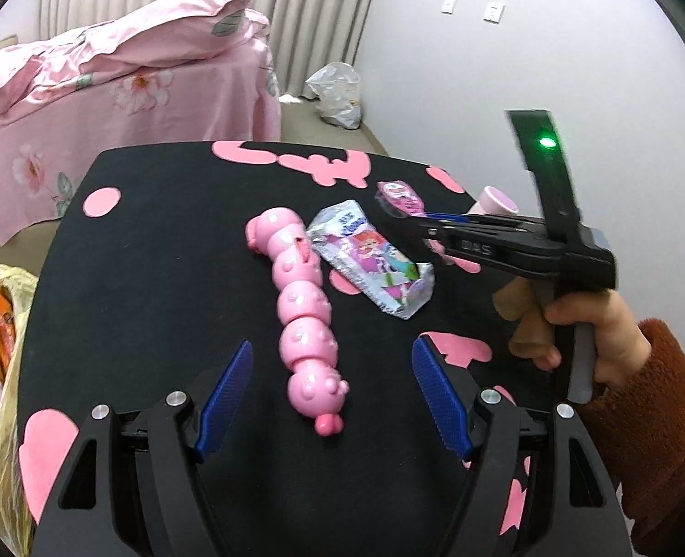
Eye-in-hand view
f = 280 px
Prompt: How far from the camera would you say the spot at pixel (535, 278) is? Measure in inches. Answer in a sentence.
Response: The spot at pixel (535, 278) appears at a camera distance of 5.2 inches.

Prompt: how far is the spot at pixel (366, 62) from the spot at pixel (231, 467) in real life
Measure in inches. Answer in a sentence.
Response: distance from the spot at pixel (231, 467) to the spot at pixel (366, 62) is roughly 83.5 inches

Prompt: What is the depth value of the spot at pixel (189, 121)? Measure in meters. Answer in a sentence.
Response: The spot at pixel (189, 121) appears at a camera distance of 0.349 meters.

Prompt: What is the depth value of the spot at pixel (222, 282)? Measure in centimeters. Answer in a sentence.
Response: In this image, the depth of the spot at pixel (222, 282) is roughly 17.3 centimeters.

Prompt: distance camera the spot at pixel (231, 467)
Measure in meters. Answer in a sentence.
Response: In camera coordinates, the spot at pixel (231, 467) has a depth of 0.106 meters.

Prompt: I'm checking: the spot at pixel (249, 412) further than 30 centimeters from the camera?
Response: no

